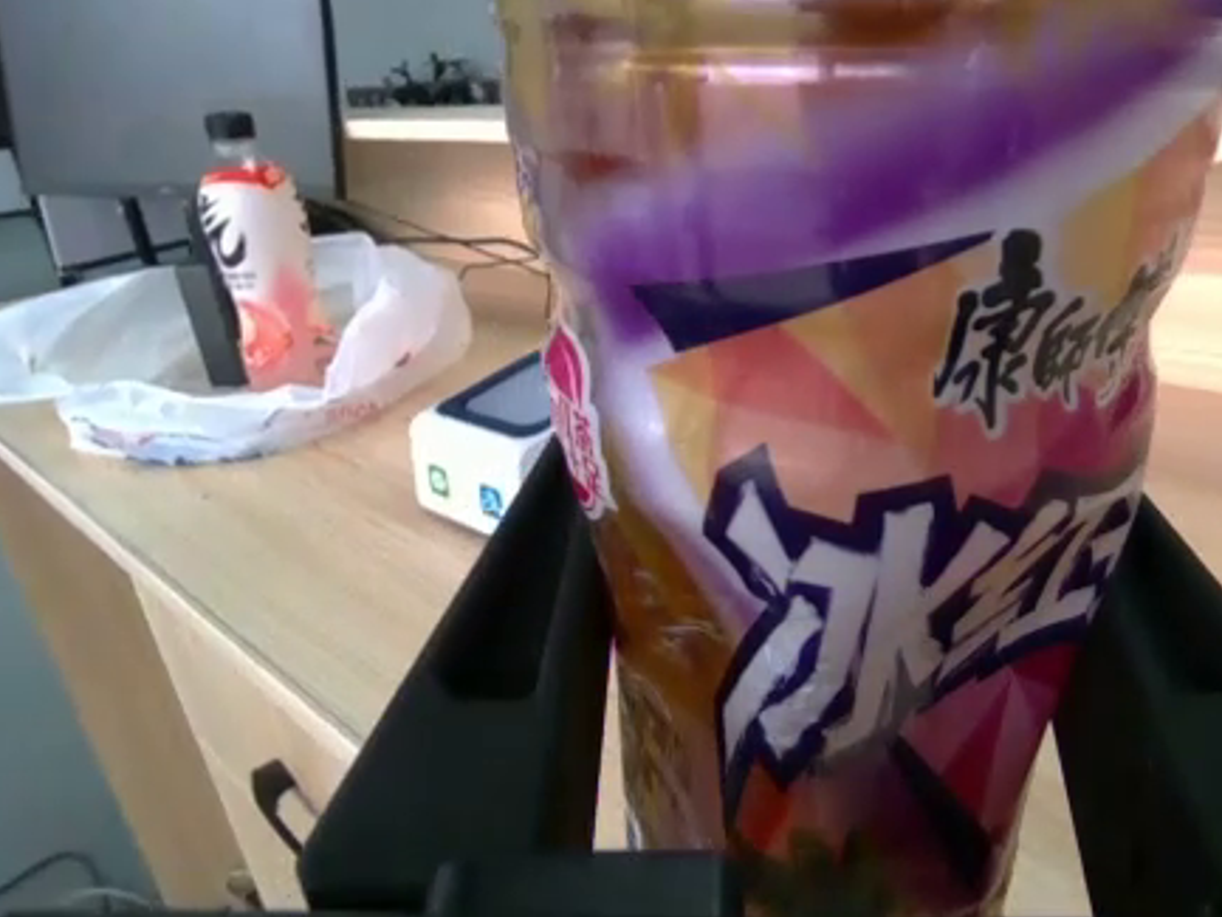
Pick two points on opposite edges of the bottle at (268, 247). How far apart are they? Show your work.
Real span: about 6.2 cm
Edges: (216, 263), (308, 236)
Span in pixels = sqrt((308 - 216)^2 + (263 - 236)^2) = 96 px
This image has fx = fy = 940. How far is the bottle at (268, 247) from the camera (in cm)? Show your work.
Depth = focal length * real span / span in pixels = 940 * 6.2 / 96 = 60.7 cm
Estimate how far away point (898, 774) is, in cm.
8.7
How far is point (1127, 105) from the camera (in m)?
0.063
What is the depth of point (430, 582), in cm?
43.3
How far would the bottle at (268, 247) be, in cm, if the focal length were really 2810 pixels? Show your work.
Depth = focal length * real span / span in pixels = 2810 * 6.2 / 96 = 181.5 cm
